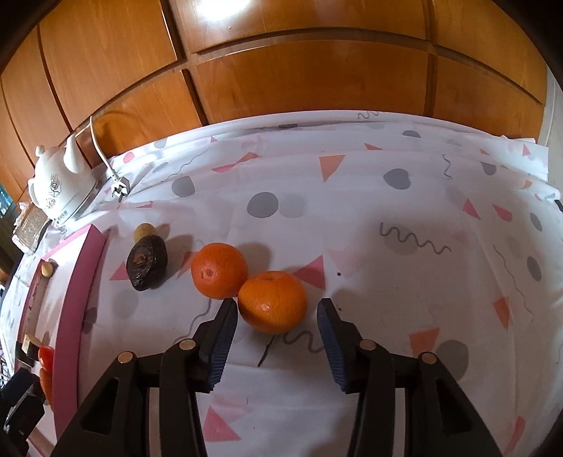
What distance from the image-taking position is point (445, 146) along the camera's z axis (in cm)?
21.8

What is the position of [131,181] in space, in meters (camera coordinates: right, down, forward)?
(-0.258, -0.113, 0.312)

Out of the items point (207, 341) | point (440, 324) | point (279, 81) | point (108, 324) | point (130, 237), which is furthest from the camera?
point (279, 81)

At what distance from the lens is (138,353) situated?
12.7cm

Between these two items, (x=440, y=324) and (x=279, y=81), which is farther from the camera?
(x=279, y=81)

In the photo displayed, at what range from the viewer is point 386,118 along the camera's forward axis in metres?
0.257

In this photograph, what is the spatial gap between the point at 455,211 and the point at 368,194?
0.318 feet

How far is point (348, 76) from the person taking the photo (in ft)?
0.780

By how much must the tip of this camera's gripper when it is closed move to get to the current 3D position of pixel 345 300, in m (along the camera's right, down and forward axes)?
(0.045, 0.001, 0.008)

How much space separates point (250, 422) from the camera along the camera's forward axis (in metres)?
0.095

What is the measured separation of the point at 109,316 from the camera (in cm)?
14.8

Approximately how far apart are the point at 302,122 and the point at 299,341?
0.299 metres

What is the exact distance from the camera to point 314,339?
0.125 meters

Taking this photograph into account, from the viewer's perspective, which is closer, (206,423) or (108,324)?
(206,423)

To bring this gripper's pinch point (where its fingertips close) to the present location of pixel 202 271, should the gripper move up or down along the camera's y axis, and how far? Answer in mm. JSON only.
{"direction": "up", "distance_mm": 20}

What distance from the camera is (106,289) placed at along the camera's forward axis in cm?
16.7

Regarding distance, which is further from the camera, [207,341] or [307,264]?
[307,264]

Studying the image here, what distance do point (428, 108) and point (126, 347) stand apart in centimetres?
50.0

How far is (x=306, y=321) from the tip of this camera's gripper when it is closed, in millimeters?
23

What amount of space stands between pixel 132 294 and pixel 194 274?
0.290ft

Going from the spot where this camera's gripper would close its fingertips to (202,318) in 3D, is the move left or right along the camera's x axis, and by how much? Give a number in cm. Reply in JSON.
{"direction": "left", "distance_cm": 5.4}

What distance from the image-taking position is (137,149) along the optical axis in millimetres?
323

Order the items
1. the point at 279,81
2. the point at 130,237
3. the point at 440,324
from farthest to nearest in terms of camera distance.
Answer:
the point at 279,81, the point at 130,237, the point at 440,324

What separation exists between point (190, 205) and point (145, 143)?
10.95 inches

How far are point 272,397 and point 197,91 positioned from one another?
16.17 inches

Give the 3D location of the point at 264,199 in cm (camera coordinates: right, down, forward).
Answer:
(-1.2, -4.4, 20.6)

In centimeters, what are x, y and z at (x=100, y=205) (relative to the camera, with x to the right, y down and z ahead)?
(-31.6, -7.0, 28.9)
